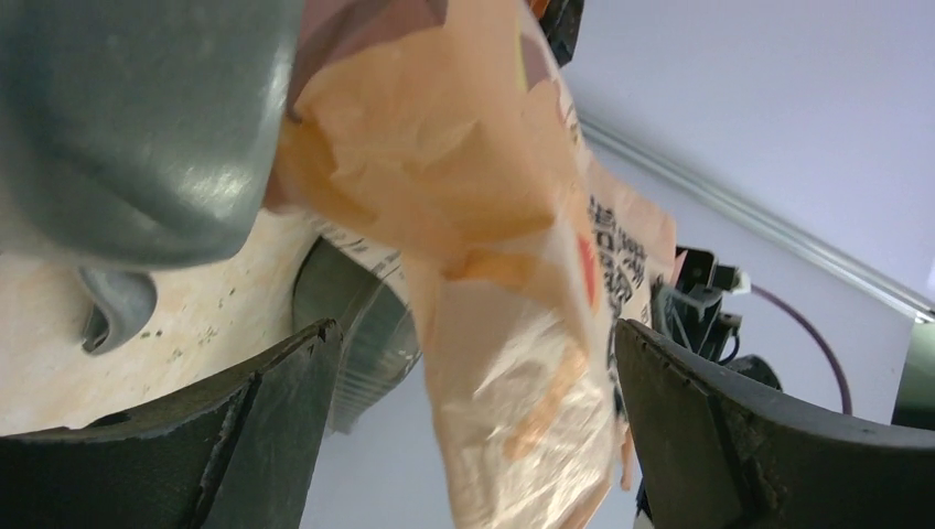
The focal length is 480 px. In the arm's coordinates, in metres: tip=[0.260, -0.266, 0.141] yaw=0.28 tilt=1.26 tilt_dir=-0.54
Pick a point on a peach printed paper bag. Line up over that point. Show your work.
Peach printed paper bag: pixel (433, 154)
Spot straight below the gripper: (475, 326)
Offset right in the picture: about 0.040 m (as if seen from straight overhead; perspective puts the point's pixel left of the landing spot)
Offset up in the picture: about 0.019 m
Picture right, in the arm's axes = (cos(yaw), sin(yaw)) = (cos(0.28), sin(0.28)) = (0.961, 0.276)
Picture up, in the arm's axes = (-sin(yaw), cos(yaw)) = (-0.276, 0.961)
Move = offset right * picture right + offset up * picture up = 0.040 * (0.961, 0.276) + 0.019 * (-0.276, 0.961) = (0.033, 0.029) m
Target = tip + move = (0.260, -0.266) + (0.033, 0.029) = (0.293, -0.237) m
Length of the move = sqrt(0.033^2 + 0.029^2) = 0.044 m
Already lined up (within 0.02 m)? 0.044 >= 0.02, so no
